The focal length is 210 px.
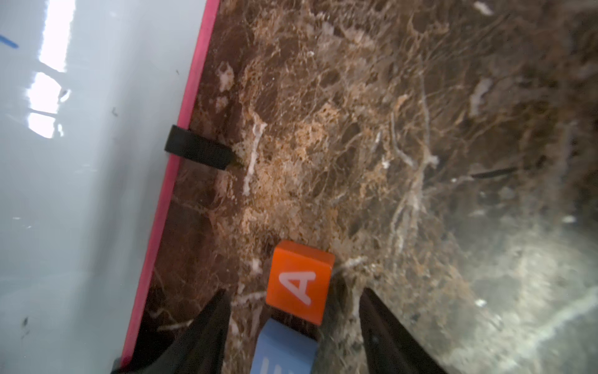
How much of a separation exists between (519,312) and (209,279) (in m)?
0.160

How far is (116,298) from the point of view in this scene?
0.386ft

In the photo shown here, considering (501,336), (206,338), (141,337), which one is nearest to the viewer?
(206,338)

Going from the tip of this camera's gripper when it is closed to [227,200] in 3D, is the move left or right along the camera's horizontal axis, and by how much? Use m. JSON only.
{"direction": "left", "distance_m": 0.042}

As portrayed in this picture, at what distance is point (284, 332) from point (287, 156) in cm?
9.2

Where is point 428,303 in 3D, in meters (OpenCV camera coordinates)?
(0.064, 0.054, 0.100)

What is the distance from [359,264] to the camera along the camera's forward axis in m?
0.110

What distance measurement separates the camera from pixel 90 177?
0.324ft

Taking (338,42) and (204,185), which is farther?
(204,185)

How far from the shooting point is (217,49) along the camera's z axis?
5.23 inches

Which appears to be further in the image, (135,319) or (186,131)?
(135,319)

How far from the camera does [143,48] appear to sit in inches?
3.88

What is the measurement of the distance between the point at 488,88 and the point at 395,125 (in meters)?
0.039

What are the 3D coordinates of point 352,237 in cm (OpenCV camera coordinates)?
(3.1, 2.7, 11.0)

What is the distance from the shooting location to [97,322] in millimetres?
115

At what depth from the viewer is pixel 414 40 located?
3.92 inches

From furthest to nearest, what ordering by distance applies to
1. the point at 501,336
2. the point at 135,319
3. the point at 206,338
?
1. the point at 135,319
2. the point at 501,336
3. the point at 206,338

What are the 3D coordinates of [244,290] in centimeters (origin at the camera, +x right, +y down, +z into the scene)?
(-3.1, 6.3, 13.1)

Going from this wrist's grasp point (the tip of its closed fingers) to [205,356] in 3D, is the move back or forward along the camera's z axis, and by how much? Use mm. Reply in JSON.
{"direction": "back", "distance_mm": 23}

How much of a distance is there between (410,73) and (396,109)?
0.66 inches

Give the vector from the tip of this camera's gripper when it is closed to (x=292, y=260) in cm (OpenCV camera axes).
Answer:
(-0.1, -1.4, 0.9)

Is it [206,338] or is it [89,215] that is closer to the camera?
[206,338]

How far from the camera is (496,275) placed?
3.62 inches

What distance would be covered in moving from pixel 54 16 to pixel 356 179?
0.141m

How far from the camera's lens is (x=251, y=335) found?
13.0 cm

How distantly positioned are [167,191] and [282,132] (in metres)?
0.073

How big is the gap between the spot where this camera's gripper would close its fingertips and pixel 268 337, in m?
0.034
